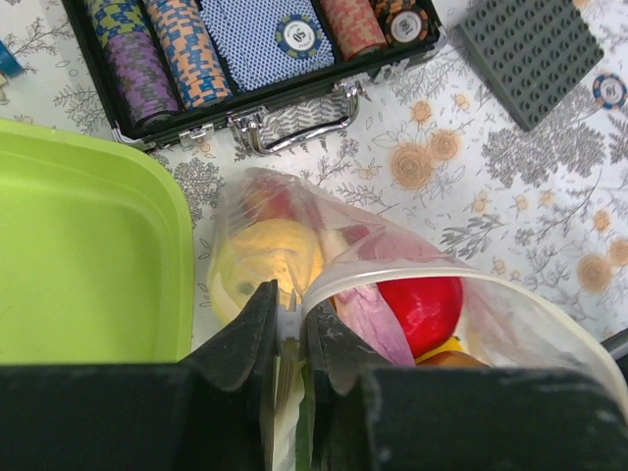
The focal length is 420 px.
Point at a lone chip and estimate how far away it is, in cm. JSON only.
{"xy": [608, 90], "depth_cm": 44.5}
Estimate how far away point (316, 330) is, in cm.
9.9
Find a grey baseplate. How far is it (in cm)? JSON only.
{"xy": [528, 54], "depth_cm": 41.2}
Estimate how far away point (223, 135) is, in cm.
37.0
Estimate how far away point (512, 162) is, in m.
0.419
